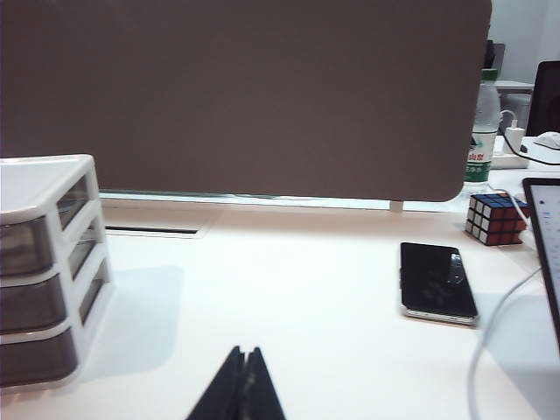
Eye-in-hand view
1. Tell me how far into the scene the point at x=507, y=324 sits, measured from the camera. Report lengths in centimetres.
39.3 cm
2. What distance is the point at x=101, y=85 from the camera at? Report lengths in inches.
25.5 in
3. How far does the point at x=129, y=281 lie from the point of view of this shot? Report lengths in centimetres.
46.8 cm
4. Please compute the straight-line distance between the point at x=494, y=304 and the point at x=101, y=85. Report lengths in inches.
25.2 in
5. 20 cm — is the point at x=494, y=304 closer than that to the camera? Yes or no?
no
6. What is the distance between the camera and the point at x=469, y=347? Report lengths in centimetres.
36.4 cm
